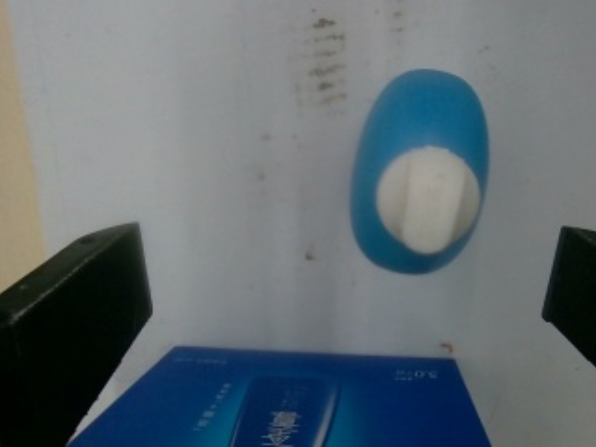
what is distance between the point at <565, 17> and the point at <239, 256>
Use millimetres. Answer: 300 mm
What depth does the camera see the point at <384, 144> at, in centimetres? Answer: 14.7 cm
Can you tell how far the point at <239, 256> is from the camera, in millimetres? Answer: 345 mm
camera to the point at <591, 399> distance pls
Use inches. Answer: 12.6 in
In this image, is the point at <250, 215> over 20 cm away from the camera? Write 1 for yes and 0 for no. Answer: 1
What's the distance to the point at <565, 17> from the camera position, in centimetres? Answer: 27.6 cm
